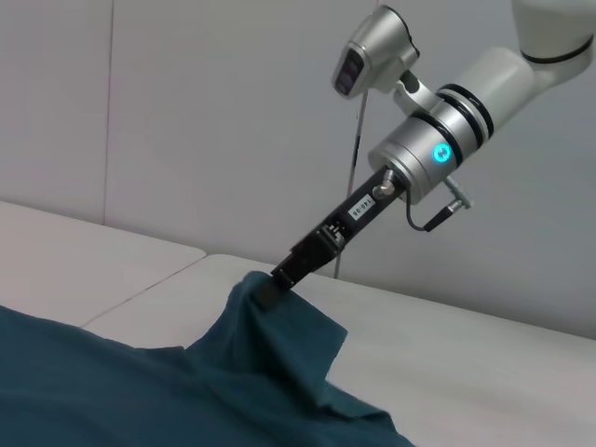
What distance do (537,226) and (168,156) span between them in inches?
20.37

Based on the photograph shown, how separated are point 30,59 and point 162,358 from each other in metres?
0.595

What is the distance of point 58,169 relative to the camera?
90.7cm

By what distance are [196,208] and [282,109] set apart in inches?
7.92

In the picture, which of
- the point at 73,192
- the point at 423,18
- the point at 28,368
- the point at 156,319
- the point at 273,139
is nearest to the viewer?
the point at 28,368

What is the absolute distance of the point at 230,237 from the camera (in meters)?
0.844

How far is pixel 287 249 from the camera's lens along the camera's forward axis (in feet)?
2.687

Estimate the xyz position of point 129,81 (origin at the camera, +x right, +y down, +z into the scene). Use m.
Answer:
(-0.237, -0.213, 0.835)

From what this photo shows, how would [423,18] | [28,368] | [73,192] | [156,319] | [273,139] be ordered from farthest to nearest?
[73,192] → [273,139] → [423,18] → [156,319] → [28,368]

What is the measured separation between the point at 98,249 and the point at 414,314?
0.436 meters

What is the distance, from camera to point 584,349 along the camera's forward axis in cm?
66.7

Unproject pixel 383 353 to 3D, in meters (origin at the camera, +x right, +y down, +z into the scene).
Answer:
(0.095, 0.132, 0.592)

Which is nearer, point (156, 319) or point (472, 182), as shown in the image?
point (156, 319)

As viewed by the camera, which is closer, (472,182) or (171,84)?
(472,182)

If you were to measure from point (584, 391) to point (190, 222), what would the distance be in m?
0.557

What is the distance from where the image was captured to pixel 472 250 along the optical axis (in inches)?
29.20

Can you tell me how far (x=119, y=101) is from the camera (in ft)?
2.779

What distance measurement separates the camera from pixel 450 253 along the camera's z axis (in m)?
0.751

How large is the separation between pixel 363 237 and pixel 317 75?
22.5 centimetres

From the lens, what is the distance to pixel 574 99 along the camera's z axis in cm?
66.7

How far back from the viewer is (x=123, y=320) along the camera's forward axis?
58.8 cm

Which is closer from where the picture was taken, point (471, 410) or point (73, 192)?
point (471, 410)

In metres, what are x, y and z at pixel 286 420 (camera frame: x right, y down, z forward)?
(-0.004, 0.147, 0.432)
